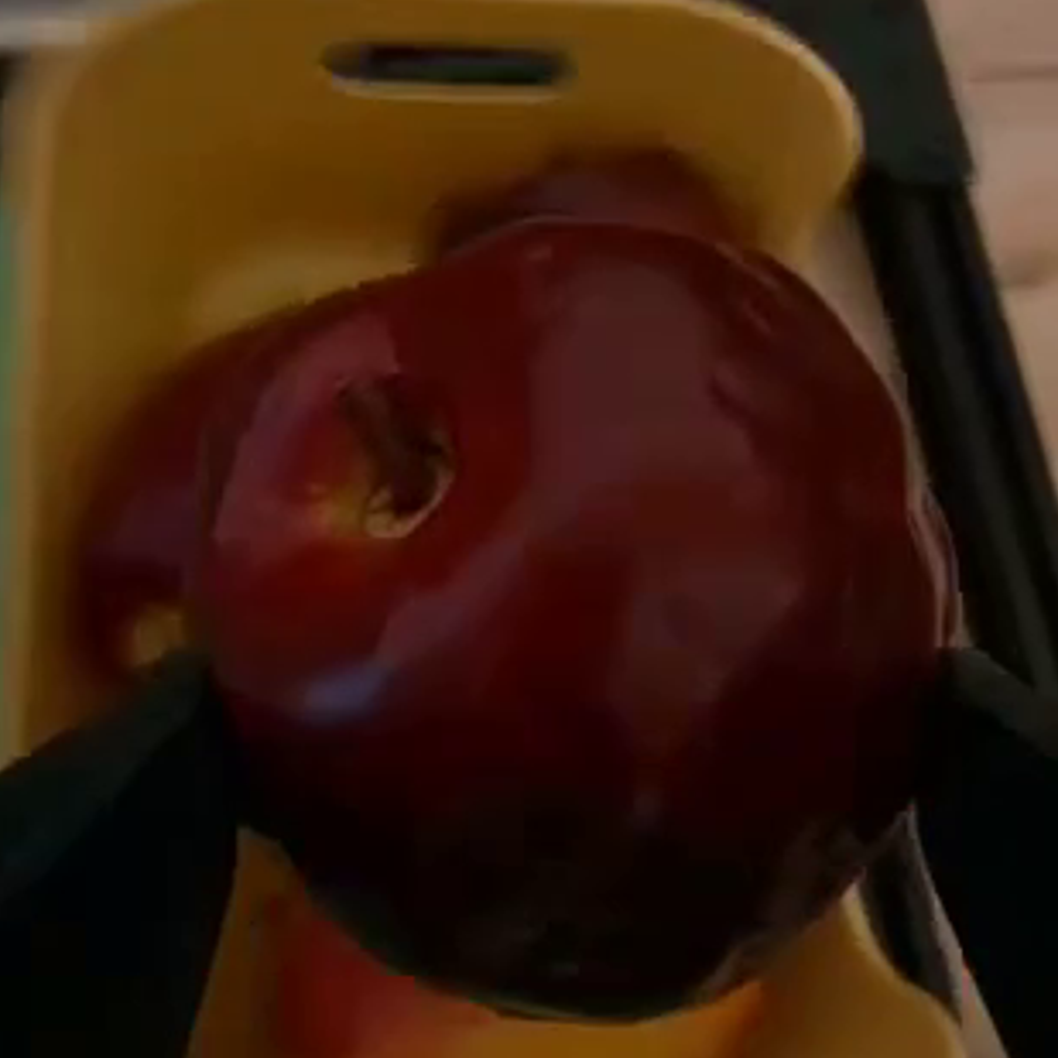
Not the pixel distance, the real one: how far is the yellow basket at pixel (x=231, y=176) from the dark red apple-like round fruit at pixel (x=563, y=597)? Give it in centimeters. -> approx. 17.6 cm
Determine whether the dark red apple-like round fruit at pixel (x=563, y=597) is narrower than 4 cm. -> no
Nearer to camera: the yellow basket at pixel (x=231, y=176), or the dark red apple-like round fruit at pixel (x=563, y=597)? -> the dark red apple-like round fruit
